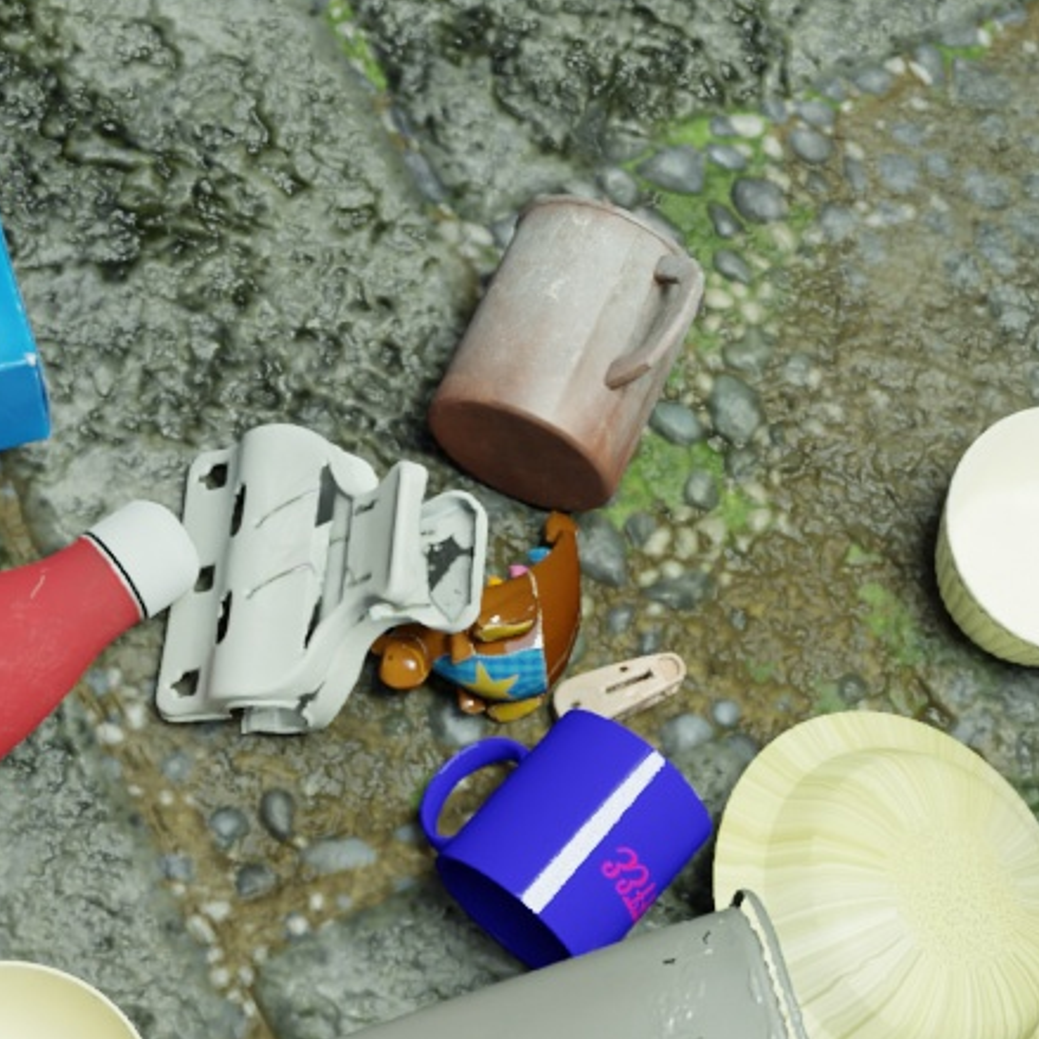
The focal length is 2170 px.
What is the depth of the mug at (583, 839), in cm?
89.7
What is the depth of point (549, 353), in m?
0.876
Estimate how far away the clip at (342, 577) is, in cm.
90.3
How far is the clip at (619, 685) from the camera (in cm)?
93.6
